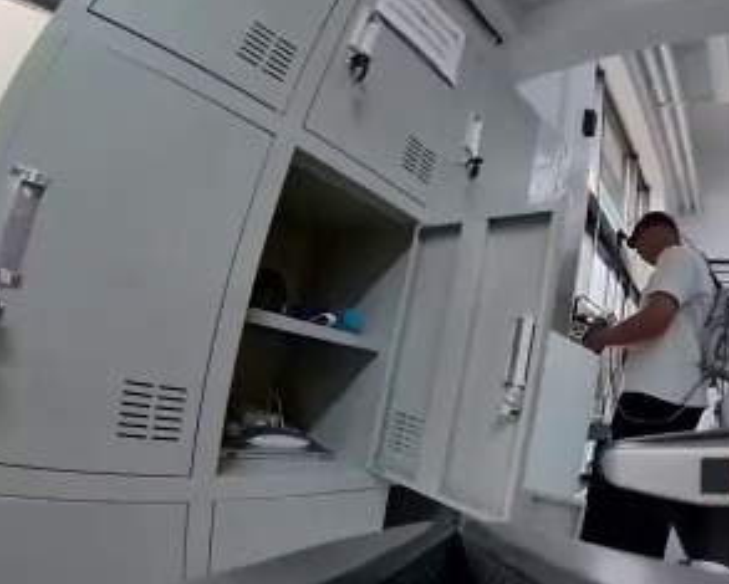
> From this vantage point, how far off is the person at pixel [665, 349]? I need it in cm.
~91 cm
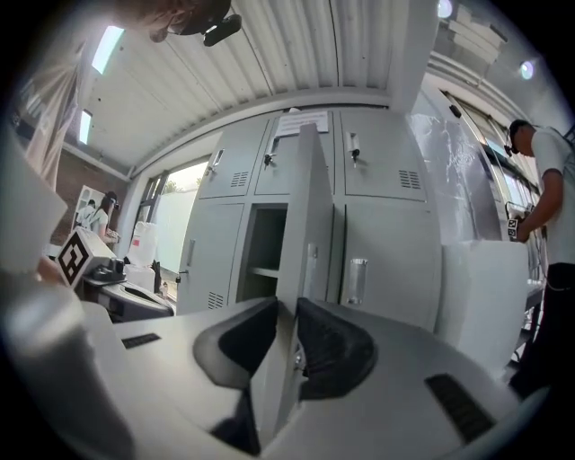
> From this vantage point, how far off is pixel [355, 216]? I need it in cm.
~34 cm
